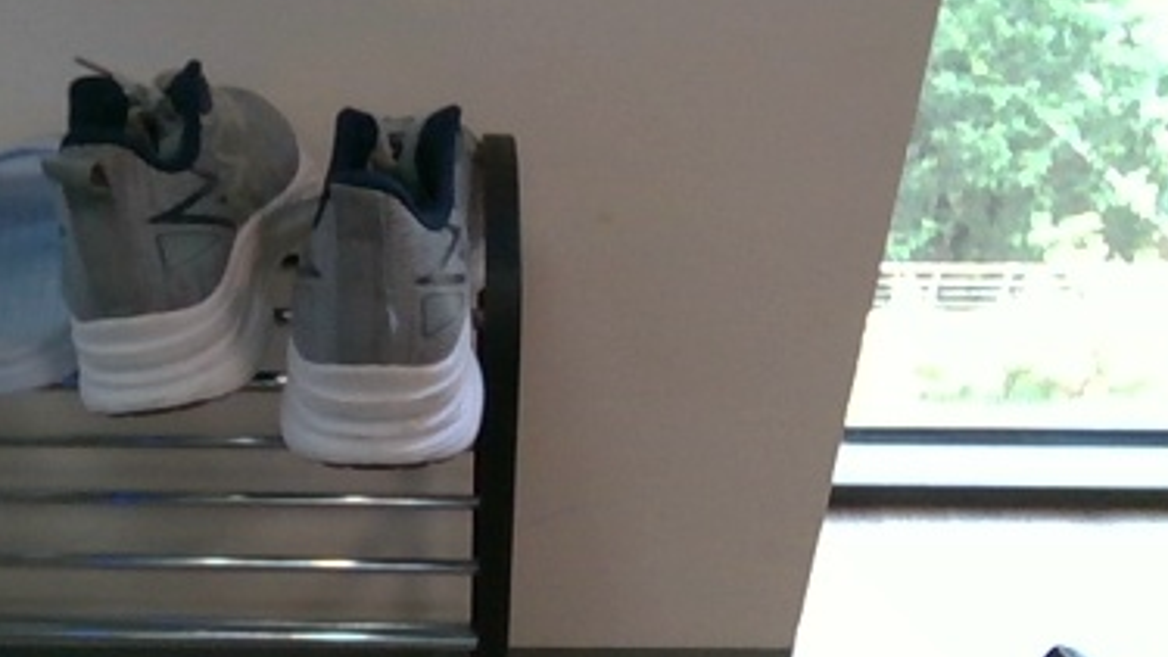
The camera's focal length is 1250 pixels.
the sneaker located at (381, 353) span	15 cm
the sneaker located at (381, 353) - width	7 cm
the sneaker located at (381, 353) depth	49 cm
